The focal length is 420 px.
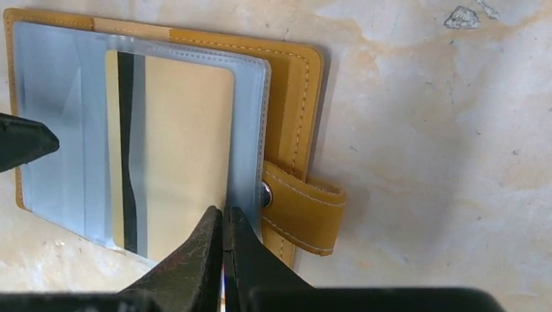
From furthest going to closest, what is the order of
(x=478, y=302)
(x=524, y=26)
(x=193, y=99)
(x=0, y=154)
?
(x=0, y=154), (x=193, y=99), (x=524, y=26), (x=478, y=302)

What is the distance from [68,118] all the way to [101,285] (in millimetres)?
88

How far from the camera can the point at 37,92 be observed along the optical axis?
184 millimetres

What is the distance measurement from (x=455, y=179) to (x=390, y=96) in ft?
0.097

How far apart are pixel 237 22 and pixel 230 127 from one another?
3.6cm

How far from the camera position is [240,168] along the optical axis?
0.465 feet

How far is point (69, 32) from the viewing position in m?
0.167

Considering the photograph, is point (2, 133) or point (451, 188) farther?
point (2, 133)

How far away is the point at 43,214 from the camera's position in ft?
0.674

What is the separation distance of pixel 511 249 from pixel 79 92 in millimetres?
165

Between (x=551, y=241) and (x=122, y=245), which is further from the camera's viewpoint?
(x=122, y=245)

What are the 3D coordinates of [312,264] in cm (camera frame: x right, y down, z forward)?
(1.2, 3.8, 14.8)

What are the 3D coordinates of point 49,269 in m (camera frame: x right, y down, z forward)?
(-0.129, 0.064, 0.226)

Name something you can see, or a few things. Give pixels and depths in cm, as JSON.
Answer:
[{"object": "yellowish card", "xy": [187, 143], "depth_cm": 14.8}, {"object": "card holder", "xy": [303, 105], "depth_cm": 13.4}, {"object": "tabletop", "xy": [484, 163], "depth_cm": 11.8}]

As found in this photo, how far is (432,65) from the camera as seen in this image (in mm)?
118

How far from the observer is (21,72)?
0.186 meters

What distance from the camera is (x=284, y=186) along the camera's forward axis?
0.138 m

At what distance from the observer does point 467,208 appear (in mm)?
122
